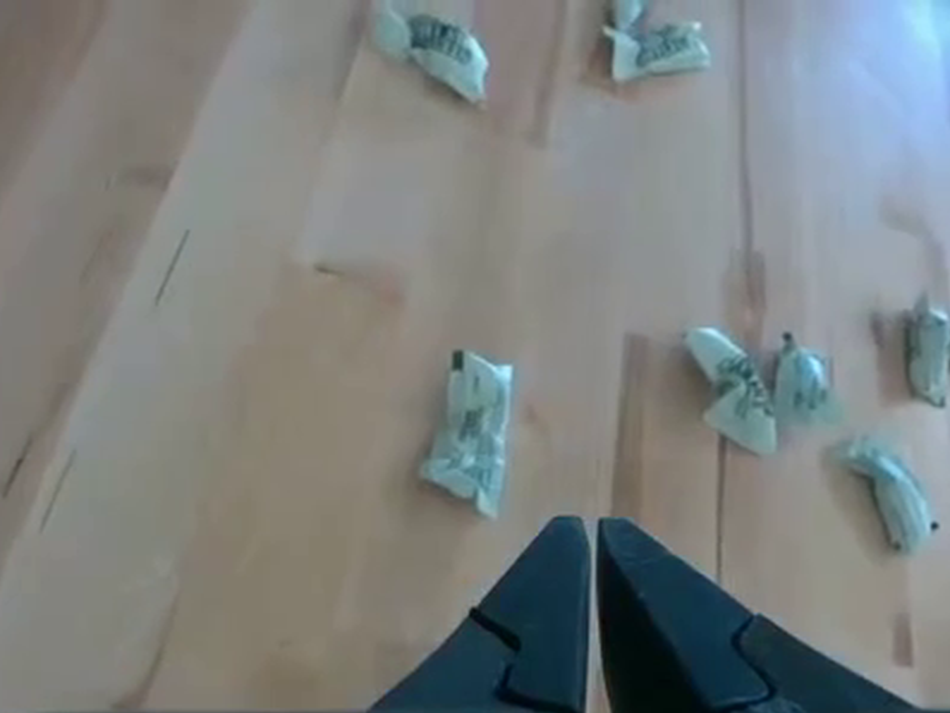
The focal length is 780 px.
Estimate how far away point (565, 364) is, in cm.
29.8
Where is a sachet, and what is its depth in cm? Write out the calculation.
Pixel: (470, 431)
Opposite edges: (456, 497), (496, 361)
Span in pixels = √((496 − 456)² + (497 − 361)²) = 142 px
Real span ≈ 4.9 cm
Distance from the camera = focal length × real span ÷ span in pixels = 780 × 4.9 ÷ 142 = 26.9 cm
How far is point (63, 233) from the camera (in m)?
0.253
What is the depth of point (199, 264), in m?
0.265
